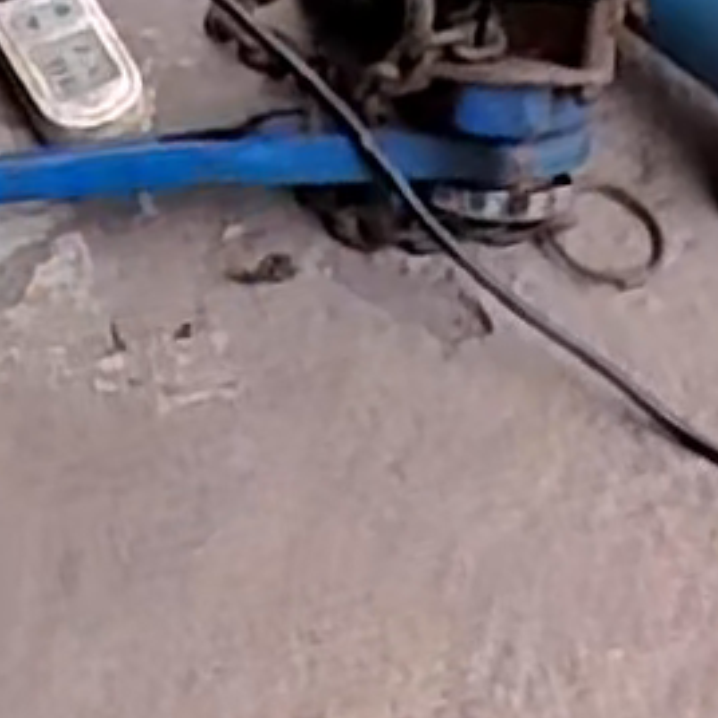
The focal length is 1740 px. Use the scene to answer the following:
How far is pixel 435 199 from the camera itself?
2.609 ft

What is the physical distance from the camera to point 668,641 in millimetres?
727

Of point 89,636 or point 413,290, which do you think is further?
point 413,290

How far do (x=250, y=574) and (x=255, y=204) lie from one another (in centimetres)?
19.7

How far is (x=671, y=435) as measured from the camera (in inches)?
30.93

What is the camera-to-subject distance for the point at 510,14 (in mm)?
742

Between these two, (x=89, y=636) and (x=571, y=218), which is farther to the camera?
(x=571, y=218)

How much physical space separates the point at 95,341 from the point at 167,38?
18.8cm

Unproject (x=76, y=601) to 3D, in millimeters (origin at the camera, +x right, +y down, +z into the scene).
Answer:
(-119, 102, 724)

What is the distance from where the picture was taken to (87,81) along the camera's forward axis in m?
0.841

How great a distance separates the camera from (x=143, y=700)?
0.701 metres

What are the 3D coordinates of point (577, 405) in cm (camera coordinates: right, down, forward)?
(9.8, 2.1, 78.9)

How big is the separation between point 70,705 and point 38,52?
32.6 cm

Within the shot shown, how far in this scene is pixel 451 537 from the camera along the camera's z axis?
0.753m

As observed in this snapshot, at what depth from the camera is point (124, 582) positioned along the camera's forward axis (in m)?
0.729

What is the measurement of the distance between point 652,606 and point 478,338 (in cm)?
15.0

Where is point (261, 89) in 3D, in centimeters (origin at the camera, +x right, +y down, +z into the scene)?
(-4.9, -13.4, 88.0)

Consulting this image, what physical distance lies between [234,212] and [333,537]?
0.594 feet

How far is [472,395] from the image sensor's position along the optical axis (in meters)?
0.791

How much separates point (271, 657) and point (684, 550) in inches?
7.28
